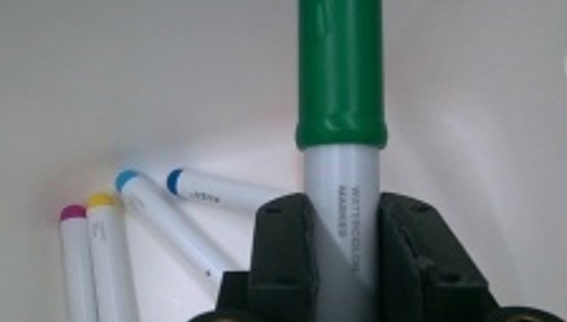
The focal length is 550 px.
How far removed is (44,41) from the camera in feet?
0.706

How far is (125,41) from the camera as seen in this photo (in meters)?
0.226

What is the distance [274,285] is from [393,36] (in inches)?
8.20

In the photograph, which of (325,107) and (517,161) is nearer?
(325,107)

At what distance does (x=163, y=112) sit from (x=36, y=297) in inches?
4.23

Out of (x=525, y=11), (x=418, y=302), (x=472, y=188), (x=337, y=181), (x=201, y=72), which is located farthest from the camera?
(x=472, y=188)

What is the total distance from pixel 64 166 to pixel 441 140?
0.632 feet

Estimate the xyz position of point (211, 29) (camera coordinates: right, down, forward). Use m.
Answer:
(-0.029, -0.053, 0.230)

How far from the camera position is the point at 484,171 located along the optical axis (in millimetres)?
274

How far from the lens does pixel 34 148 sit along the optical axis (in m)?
0.258

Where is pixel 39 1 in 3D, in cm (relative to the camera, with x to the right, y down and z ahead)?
(-8.5, -5.6, 19.8)

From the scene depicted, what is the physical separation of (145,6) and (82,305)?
144 mm

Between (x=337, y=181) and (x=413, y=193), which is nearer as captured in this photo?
(x=337, y=181)

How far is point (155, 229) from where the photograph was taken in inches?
11.29

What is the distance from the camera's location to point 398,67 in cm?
27.6

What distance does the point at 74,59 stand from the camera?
227mm

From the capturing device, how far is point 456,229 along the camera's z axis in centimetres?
27.0

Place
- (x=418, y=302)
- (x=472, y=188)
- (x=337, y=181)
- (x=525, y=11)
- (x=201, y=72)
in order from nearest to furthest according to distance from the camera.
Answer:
(x=418, y=302)
(x=337, y=181)
(x=525, y=11)
(x=201, y=72)
(x=472, y=188)

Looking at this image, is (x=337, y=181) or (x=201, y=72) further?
(x=201, y=72)

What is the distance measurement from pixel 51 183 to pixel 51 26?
0.098m

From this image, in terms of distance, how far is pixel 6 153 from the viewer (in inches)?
9.80

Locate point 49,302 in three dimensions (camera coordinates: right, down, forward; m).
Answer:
(-0.114, 0.069, 0.266)

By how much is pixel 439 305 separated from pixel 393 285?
0.051 ft
